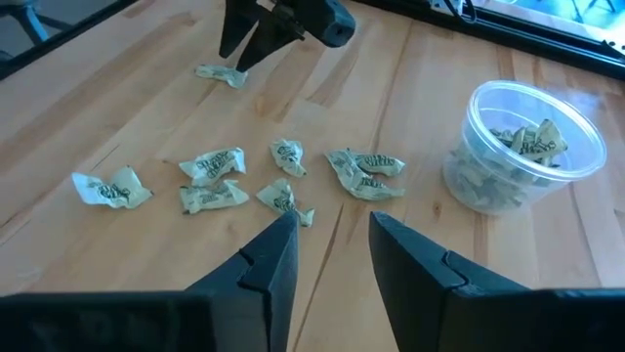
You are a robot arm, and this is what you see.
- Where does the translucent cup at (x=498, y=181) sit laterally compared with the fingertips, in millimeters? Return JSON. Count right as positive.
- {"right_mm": 140}
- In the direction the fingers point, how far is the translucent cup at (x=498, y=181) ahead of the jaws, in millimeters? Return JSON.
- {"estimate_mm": 139}
